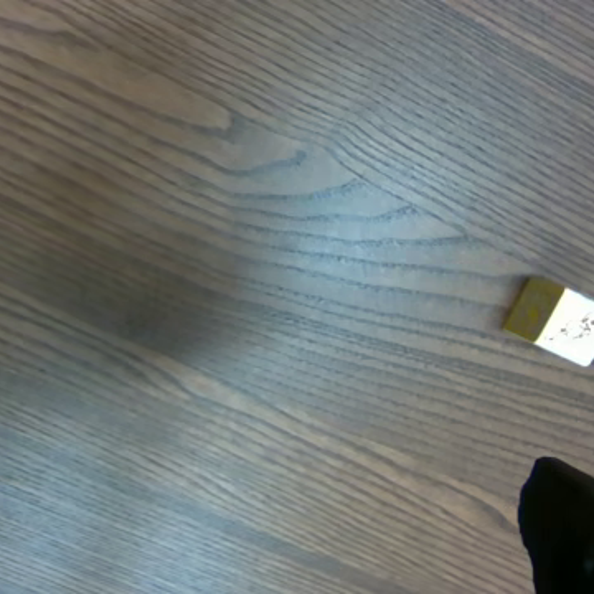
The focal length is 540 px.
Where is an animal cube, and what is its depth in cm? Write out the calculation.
Position in the image: (558, 319)
Edge pixels: (546, 349), (573, 293)
Span in pixels = sqrt((573 - 546)**2 + (349 - 293)**2) = 62 px
Physical span ~ 2.9 cm
Distance = focal length * physical span / span in pixels = 540 * 2.9 / 62 = 25.3 cm
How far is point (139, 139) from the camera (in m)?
0.254
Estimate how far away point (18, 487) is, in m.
0.283
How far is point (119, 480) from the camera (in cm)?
28.6
